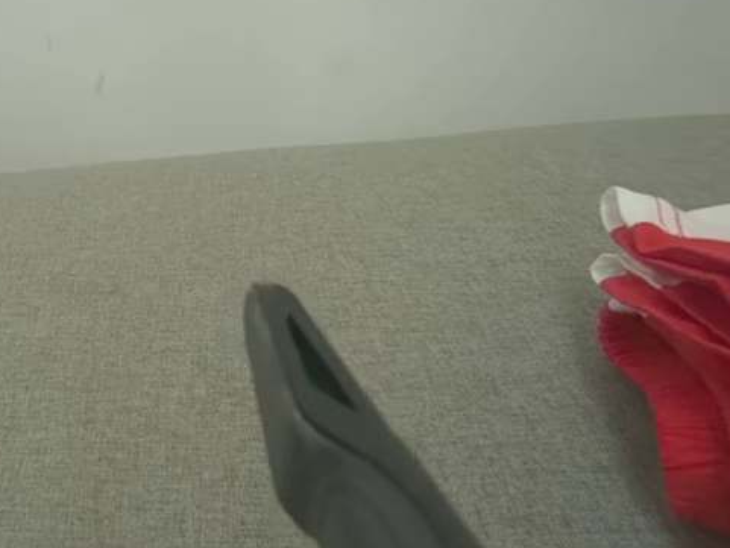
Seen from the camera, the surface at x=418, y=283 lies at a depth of 30.4 centimetres.
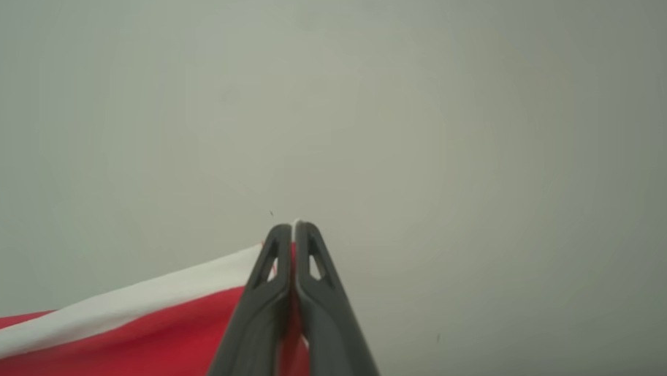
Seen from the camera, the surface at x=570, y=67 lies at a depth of 39.5 centimetres.
